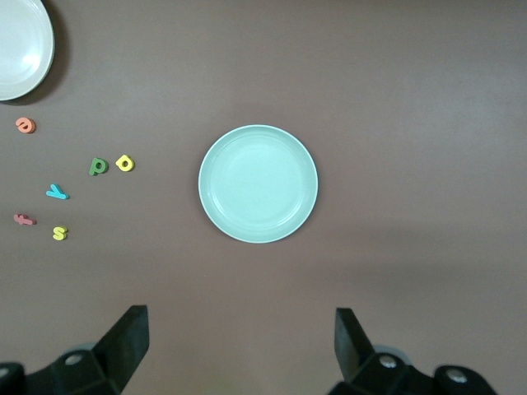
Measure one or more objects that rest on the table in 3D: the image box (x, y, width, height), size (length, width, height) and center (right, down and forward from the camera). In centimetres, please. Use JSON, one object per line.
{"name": "turquoise plate", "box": [198, 125, 120, 118], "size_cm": [19.4, 19.3, 2.1], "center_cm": [-0.9, -2.1, 54.5]}

